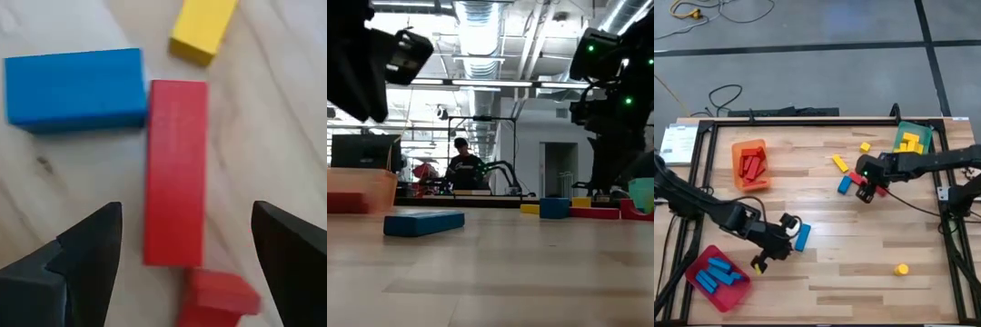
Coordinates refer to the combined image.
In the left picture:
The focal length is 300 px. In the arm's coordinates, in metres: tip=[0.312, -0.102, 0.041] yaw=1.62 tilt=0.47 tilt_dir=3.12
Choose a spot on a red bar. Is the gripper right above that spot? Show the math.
Red bar: pixel (175, 168)
Going straight down, the gripper lands at: (177, 212)
Error right in the image ≈ -0.001 m
Error up in the image ≈ 0.020 m
Image right, in the arm's axes = (cos(yaw), sin(yaw)) = (cos(1.62), sin(1.62)) = (-0.049, 0.999)
Image up, in the arm's axes = (-sin(yaw), cos(yaw)) = (-0.999, -0.049)
Move = error right × image right + error up × image up = -0.001 × (-0.049, 0.999) + 0.020 × (-0.999, -0.049) = (-0.020, -0.002) m
Target = tip + move = (0.312, -0.102) + (-0.020, -0.002) = (0.292, -0.104) m
Distance to move = √((-0.020)² + (-0.002)²) = 0.02010 m
Lined up (within 0.02 m)? 0.02010 ≥ 0.02, so no
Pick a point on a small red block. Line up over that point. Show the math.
Small red block: pixel (220, 295)
Going straight down, the gripper lands at: (177, 212)
Error right in the image ≈ 0.017 m
Error up in the image ≈ -0.035 m
Image right, in the arm's axes = (cos(yaw), sin(yaw)) = (cos(1.62), sin(1.62)) = (-0.049, 0.999)
Image up, in the arm's axes = (-sin(yaw), cos(yaw)) = (-0.999, -0.049)
Move = error right × image right + error up × image up = 0.017 × (-0.049, 0.999) + (-0.035) × (-0.999, -0.049) = (0.034, 0.019) m
Target = tip + move = (0.312, -0.102) + (0.034, 0.019) = (0.346, -0.083) m
Distance to move = √(0.034² + 0.019²) = 0.039 m
Lined up before moving (within 0.02 m)? 0.039 ≥ 0.02, so no
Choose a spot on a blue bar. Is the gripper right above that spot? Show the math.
Blue bar: pixel (74, 88)
Going straight down, the gripper lands at: (177, 212)
Error right in the image ≈ -0.045 m
Error up in the image ≈ 0.053 m
Image right, in the arm's axes = (cos(yaw), sin(yaw)) = (cos(1.62), sin(1.62)) = (-0.049, 0.999)
Image up, in the arm's axes = (-sin(yaw), cos(yaw)) = (-0.999, -0.049)
Move = error right × image right + error up × image up = -0.045 × (-0.049, 0.999) + 0.053 × (-0.999, -0.049) = (-0.051, -0.048) m
Target = tip + move = (0.312, -0.102) + (-0.051, -0.048) = (0.261, -0.150) m
Distance to move = √((-0.051)² + (-0.048)²) = 0.070 m
Lined up (within 0.02 m)? 0.070 ≥ 0.02, so no
